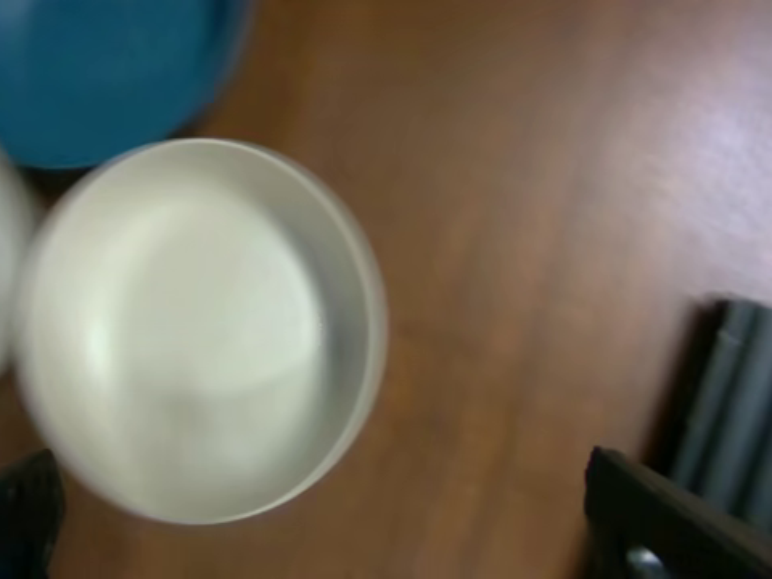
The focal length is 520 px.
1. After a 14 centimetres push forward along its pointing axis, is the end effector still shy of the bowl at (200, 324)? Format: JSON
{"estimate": true}
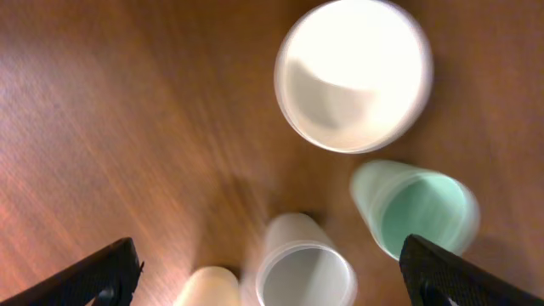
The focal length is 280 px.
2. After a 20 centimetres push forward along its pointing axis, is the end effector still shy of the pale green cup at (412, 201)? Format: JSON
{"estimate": false}
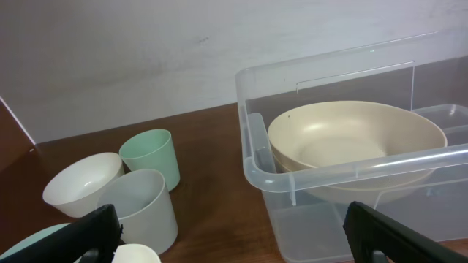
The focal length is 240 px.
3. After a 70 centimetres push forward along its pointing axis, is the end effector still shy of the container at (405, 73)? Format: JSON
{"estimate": false}
